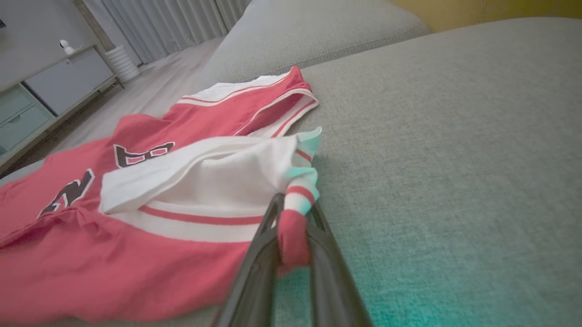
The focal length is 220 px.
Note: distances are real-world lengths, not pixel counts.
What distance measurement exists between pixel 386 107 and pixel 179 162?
0.491 ft

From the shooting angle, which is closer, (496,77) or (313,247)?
(313,247)

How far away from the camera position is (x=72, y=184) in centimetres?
19.1

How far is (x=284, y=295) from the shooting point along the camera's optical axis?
3.94 inches

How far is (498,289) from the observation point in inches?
3.21

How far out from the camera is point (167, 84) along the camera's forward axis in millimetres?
2036

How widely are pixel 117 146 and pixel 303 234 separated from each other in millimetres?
231

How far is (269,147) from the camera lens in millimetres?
104

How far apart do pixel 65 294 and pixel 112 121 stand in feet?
6.97

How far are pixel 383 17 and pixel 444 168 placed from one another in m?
0.49

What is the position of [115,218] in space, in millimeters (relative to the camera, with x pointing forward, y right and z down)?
(131, -104, 22)

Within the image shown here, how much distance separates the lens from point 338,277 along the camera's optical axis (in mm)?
61

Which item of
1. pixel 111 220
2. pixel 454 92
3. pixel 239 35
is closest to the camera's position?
pixel 111 220

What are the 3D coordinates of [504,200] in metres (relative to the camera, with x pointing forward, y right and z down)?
(0.102, 0.100, 0.009)

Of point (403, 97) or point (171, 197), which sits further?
point (403, 97)

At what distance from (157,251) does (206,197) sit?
35 mm

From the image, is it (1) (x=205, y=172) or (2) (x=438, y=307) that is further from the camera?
(1) (x=205, y=172)

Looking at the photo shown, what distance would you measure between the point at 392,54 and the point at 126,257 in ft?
0.99

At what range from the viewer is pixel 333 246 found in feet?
0.23

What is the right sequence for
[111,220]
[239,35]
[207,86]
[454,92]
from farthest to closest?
1. [239,35]
2. [207,86]
3. [454,92]
4. [111,220]

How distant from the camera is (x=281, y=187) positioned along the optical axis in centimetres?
9.7

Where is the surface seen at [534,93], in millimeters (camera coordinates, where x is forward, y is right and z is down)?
(143, 165, -60)

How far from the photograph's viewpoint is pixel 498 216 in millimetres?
98
